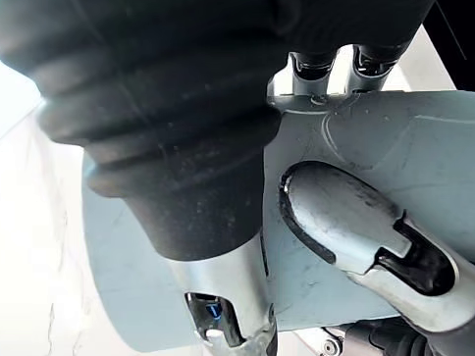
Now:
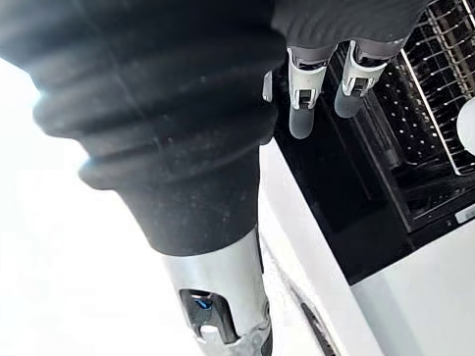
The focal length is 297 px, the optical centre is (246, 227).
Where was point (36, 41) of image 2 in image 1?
on the gripper
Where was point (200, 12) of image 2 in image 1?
on the gripper
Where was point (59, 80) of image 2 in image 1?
on the gripper
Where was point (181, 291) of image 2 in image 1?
on the gripper
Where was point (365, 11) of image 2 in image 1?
on the gripper
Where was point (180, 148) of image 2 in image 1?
on the gripper
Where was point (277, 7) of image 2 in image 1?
on the gripper
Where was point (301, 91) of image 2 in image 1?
moved
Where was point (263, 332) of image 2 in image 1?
on the gripper
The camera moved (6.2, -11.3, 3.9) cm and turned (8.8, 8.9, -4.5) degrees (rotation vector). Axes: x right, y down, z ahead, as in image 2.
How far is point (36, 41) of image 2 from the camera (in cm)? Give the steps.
Match in image 1: it moves with the camera, so can't triangulate
Depth by eye ≈ 4.2 cm
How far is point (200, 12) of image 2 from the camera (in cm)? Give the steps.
Match in image 1: it moves with the camera, so can't triangulate
Depth by eye ≈ 4.4 cm
